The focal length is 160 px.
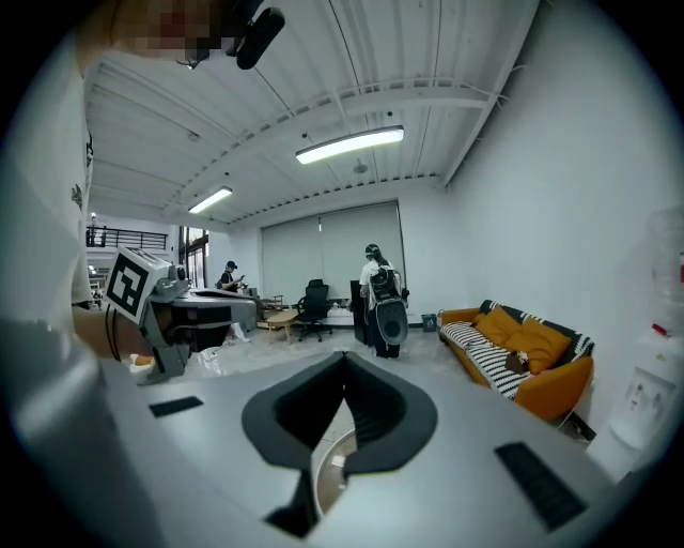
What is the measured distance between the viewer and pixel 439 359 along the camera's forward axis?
1.849 meters

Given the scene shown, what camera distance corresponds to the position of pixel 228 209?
336.3cm

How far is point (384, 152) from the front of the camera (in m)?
2.141

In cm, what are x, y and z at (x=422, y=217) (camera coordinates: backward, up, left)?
(-300.2, 114.3, -158.9)

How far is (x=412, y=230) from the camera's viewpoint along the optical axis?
308.3cm

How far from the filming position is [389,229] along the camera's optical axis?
11.011 ft

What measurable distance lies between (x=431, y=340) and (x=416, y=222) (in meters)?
2.272

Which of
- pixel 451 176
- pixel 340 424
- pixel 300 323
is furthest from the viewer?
pixel 300 323

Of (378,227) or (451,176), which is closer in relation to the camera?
(451,176)

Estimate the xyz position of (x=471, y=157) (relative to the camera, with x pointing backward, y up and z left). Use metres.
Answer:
(-1.720, 1.732, -1.898)

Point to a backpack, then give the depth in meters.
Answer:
(379,289), 1.814 meters

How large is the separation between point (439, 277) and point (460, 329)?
137.5cm

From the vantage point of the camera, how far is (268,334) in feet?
11.116

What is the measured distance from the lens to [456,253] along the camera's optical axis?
280.4 cm

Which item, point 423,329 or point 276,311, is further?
point 276,311

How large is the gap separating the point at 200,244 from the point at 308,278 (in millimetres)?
5286

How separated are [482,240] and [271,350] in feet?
12.766

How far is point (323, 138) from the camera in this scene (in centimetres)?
177.8
